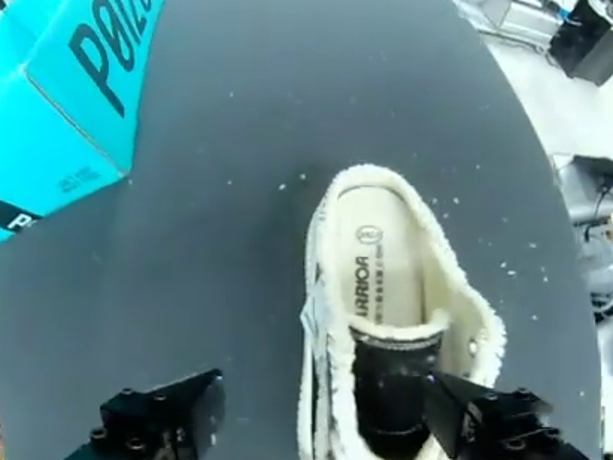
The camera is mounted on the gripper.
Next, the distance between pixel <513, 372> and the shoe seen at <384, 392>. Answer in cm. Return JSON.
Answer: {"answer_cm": 14.5}
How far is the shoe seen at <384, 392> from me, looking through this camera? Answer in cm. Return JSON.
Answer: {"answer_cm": 13.4}
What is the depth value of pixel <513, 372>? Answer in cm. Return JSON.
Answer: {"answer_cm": 19.3}
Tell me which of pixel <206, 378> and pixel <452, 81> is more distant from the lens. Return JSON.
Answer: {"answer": "pixel <452, 81>"}
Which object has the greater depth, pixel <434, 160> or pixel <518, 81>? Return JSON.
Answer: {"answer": "pixel <518, 81>"}
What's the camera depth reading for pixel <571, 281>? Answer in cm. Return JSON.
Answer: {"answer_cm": 21.4}
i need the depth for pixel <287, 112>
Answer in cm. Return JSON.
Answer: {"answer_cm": 27.0}
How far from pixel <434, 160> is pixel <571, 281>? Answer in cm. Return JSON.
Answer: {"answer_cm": 17.5}
